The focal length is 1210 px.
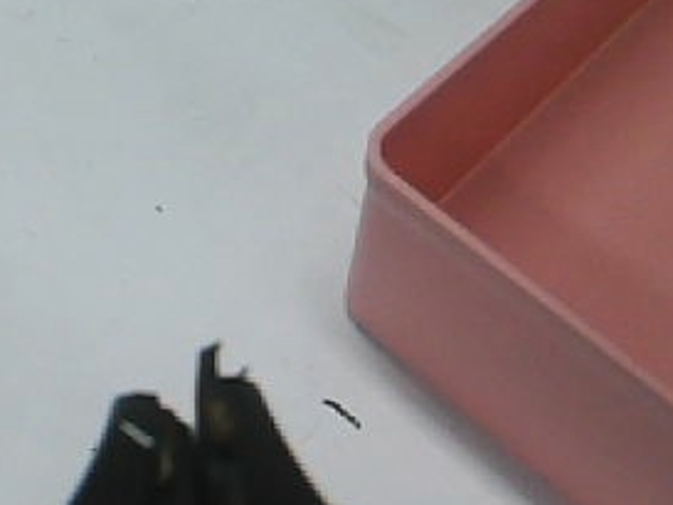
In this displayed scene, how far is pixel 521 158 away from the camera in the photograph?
0.49 metres

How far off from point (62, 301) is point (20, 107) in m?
0.09

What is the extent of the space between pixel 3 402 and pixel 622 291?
9.05 inches

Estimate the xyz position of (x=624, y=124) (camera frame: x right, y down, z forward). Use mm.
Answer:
(115, -53, 511)

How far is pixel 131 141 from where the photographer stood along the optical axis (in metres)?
0.47

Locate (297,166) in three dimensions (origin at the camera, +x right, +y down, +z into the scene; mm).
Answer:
(-15, -34, 481)

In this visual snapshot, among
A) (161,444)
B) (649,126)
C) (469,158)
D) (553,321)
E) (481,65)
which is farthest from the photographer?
(649,126)

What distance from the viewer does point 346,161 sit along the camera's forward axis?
48.6cm

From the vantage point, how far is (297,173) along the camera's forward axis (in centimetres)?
47.9

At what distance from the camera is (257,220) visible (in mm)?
466

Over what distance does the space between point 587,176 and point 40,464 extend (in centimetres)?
23.9

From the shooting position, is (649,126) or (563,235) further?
(649,126)

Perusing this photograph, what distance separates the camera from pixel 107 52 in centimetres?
49.1

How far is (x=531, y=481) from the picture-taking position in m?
0.44

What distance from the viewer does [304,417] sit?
1.415 feet

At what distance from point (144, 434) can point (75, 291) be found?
34.4 cm

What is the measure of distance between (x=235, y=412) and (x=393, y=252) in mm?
287

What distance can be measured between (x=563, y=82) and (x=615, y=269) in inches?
3.32

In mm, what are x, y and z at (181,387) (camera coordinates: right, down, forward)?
(-54, 48, 427)

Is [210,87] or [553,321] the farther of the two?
[210,87]

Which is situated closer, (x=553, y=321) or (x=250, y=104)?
(x=553, y=321)

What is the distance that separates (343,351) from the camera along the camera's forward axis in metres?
0.45

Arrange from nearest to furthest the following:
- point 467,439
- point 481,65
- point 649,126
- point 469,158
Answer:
point 481,65 → point 467,439 → point 469,158 → point 649,126
